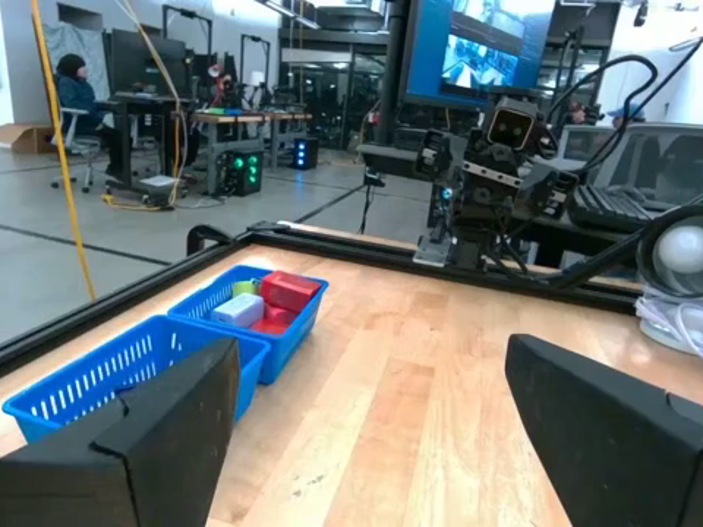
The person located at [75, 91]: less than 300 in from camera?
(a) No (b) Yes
(b) Yes
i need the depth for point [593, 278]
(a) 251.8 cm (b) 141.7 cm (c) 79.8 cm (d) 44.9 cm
(c) 79.8 cm
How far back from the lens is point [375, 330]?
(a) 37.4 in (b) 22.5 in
(b) 22.5 in
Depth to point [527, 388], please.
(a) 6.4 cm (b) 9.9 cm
(b) 9.9 cm
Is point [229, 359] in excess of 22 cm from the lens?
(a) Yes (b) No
(b) No
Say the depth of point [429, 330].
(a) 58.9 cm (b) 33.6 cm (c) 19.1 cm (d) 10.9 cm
(a) 58.9 cm
